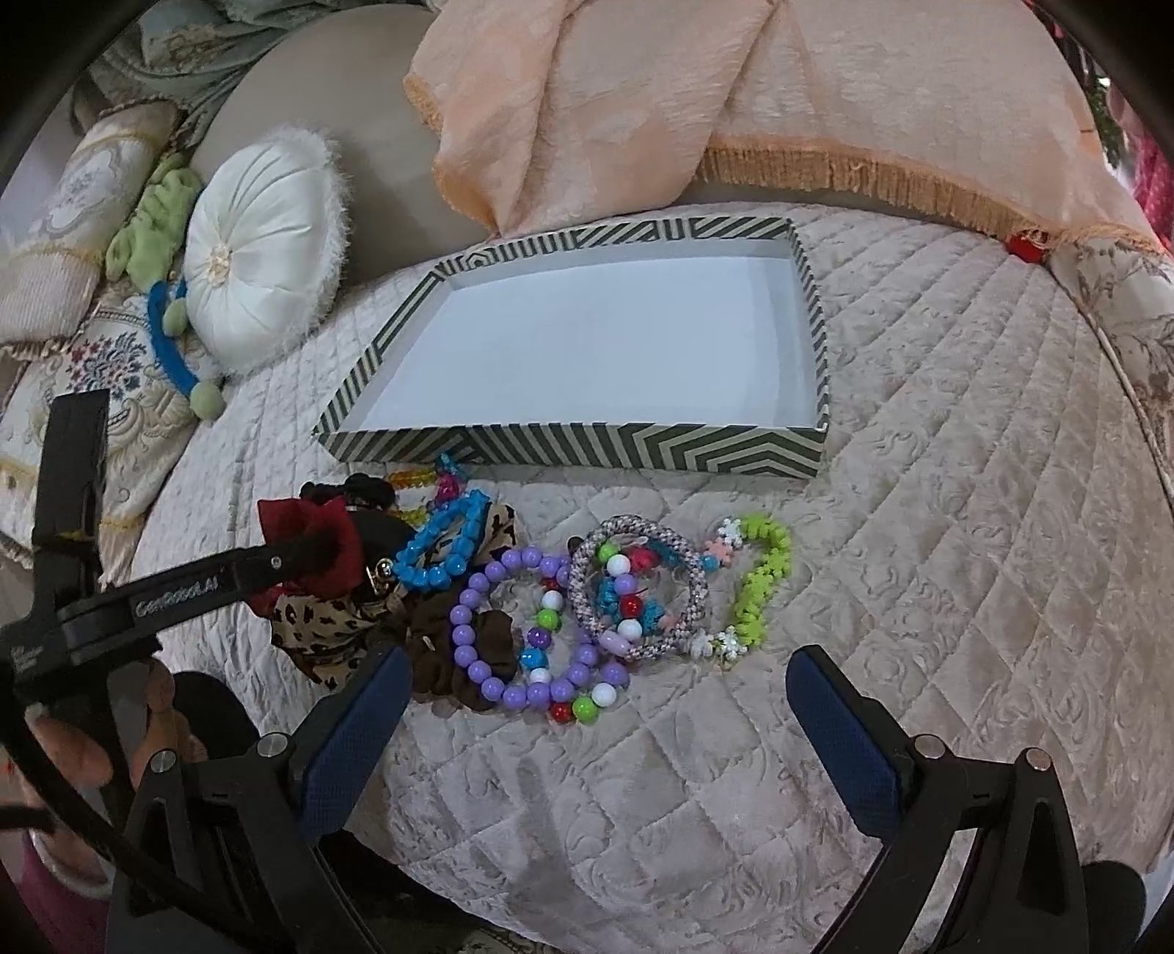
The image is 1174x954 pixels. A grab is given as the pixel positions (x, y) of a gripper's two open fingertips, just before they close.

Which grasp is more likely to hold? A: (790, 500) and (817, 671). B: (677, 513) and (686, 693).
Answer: B

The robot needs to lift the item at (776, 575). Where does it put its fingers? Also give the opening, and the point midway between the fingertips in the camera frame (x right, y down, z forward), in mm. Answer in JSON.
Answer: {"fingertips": [[666, 697], [679, 514]], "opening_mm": 81, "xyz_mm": [34, 32, 181]}

